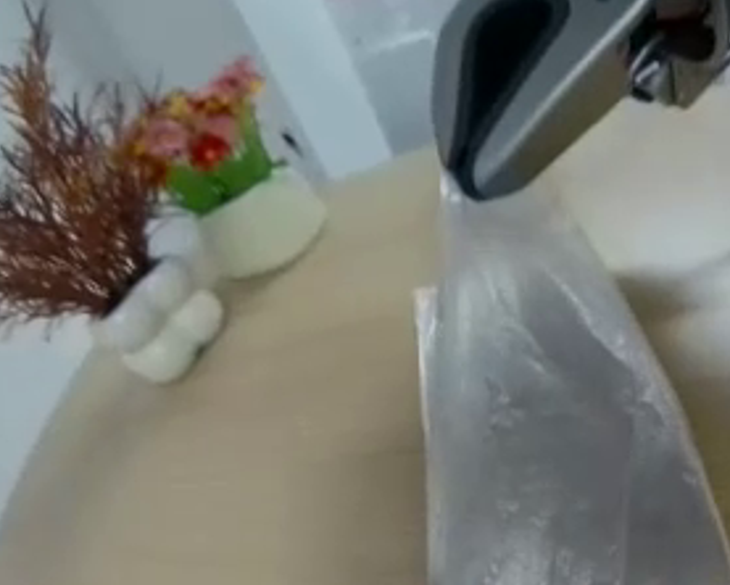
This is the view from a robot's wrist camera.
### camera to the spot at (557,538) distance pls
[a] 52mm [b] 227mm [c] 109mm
[c] 109mm

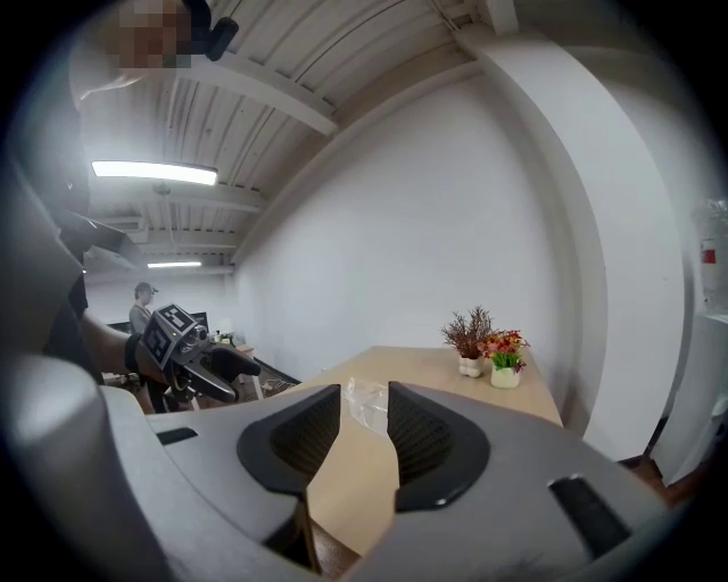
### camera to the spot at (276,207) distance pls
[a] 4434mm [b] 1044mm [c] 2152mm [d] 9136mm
[c] 2152mm

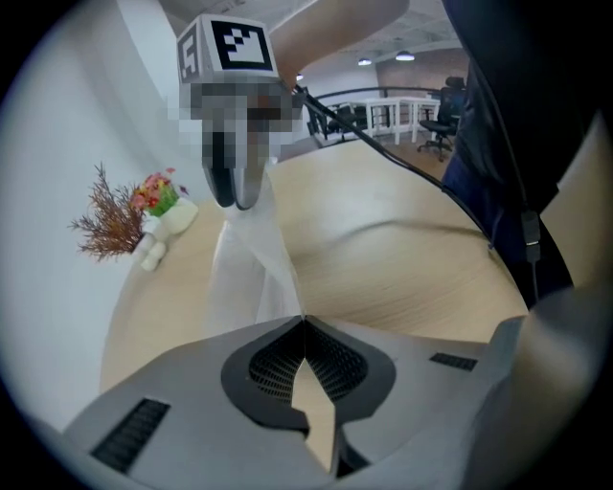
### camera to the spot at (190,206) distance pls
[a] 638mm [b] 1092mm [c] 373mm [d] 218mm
[c] 373mm

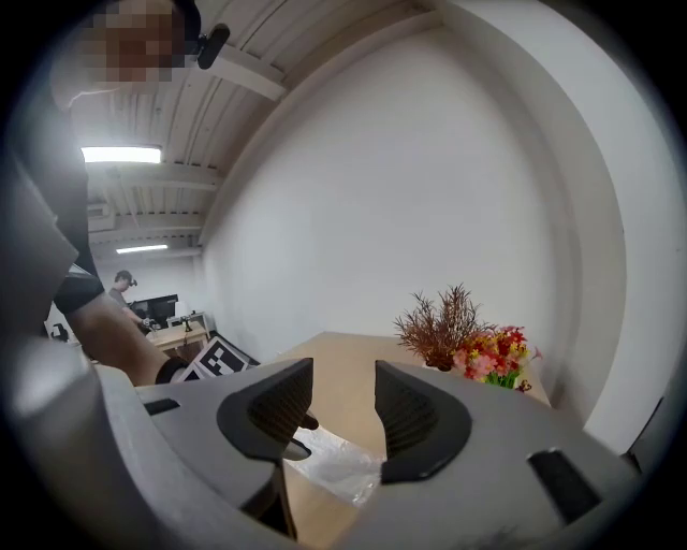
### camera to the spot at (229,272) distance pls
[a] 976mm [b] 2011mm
[b] 2011mm

